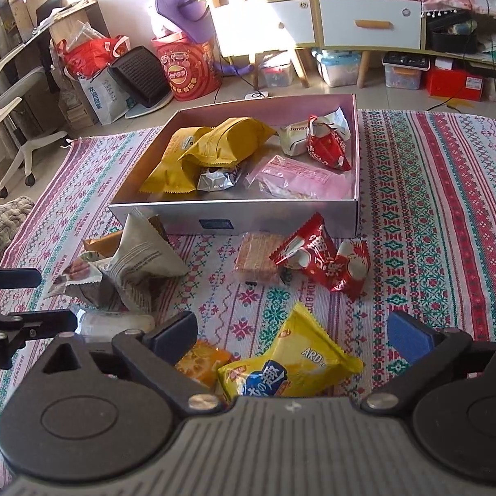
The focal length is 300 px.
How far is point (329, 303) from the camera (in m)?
0.23
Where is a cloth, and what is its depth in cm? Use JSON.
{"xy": [478, 211], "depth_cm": 25.9}
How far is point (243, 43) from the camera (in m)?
0.99
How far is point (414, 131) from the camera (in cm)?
34.7
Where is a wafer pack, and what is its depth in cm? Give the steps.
Position in the image: (258, 257)
Endpoints: (259, 284), (260, 231)
Size in the image = sqrt((260 - 259)^2 + (284 - 231)^2) = 53 px
Actual size: about 4.4 cm
Depth = focal length * actual size / size in the image = 300 * 4.4 / 53 = 24.9 cm
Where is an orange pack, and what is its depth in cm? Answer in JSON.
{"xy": [201, 362], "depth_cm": 19.7}
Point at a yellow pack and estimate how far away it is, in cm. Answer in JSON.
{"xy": [295, 366], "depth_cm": 17.2}
